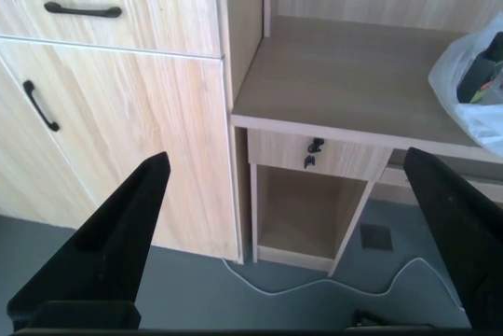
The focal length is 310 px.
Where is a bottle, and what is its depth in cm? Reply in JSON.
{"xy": [487, 64], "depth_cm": 54.3}
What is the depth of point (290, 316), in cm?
98.6
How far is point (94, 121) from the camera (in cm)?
65.5
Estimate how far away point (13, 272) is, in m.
1.060
